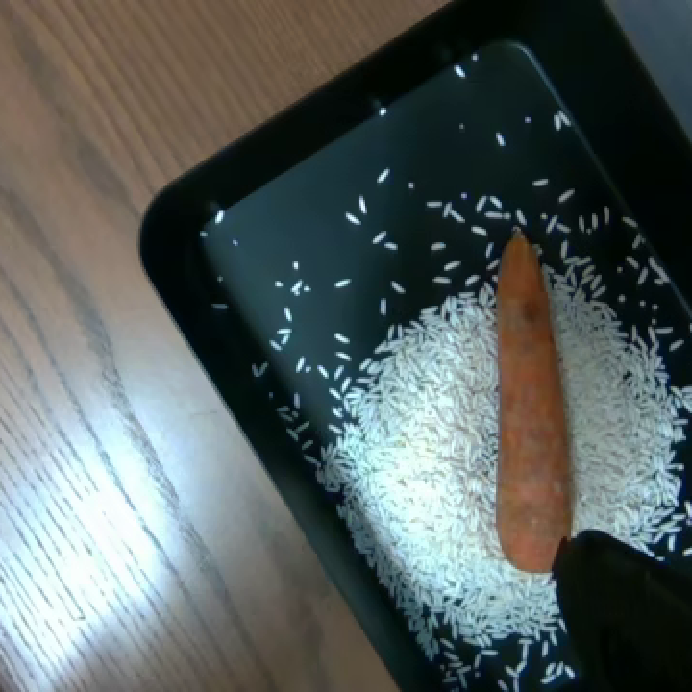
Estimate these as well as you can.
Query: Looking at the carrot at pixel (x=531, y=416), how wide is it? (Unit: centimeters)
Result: 2 centimeters
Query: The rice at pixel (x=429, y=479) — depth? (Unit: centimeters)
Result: It's about 26 centimeters away.
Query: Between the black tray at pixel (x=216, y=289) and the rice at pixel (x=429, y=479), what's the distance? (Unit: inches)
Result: Around 5 inches, point to point.
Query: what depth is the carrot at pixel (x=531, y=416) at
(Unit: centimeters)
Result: Estimated at 23 centimeters.
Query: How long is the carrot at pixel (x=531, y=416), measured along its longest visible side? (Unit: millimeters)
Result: Around 123 millimeters long.
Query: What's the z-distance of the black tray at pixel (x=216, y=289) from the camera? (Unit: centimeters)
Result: It's roughly 27 centimeters from the lens.
